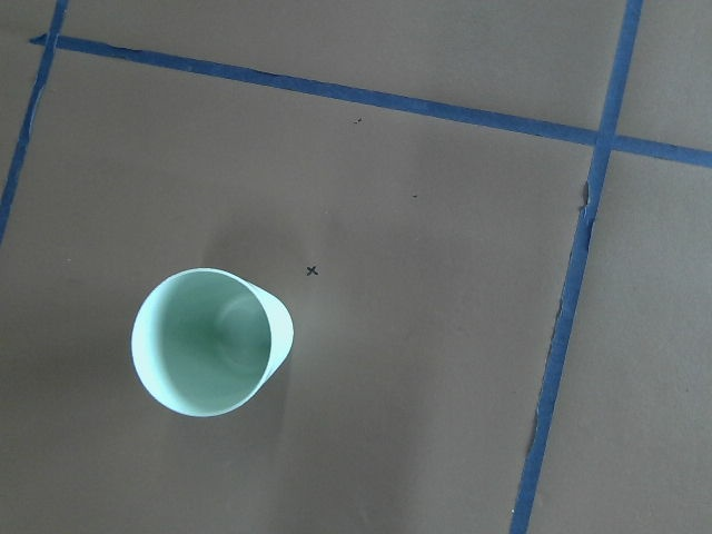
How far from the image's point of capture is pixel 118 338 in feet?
1.172

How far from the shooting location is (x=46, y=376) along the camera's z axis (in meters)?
0.362

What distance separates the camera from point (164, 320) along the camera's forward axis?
11.40 inches

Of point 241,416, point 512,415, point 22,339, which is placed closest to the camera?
point 512,415

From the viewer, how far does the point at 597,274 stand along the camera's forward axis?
32.1cm

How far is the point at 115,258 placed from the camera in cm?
36.2

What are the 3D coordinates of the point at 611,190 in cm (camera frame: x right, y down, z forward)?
(16.0, -4.7, 32.4)

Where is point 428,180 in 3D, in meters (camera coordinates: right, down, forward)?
(0.047, -0.056, 0.339)

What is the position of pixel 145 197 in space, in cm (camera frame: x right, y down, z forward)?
(-15.0, -4.8, 36.3)

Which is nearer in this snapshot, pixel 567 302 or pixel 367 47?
pixel 567 302

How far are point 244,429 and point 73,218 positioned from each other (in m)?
0.194

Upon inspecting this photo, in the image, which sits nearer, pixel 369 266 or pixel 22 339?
pixel 369 266

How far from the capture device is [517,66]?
0.337 meters

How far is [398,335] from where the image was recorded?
13.14 inches

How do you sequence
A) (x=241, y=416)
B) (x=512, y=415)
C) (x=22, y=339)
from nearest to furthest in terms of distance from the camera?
(x=512, y=415) < (x=241, y=416) < (x=22, y=339)

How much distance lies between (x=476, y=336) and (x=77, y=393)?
0.276 metres

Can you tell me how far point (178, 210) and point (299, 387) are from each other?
5.85 inches

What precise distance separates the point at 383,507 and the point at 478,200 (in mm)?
206

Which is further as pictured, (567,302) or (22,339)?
(22,339)

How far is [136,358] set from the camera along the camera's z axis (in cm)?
26.7

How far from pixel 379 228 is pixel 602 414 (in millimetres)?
180

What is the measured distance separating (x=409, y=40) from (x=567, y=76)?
0.106m

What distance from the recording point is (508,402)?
32.2 centimetres
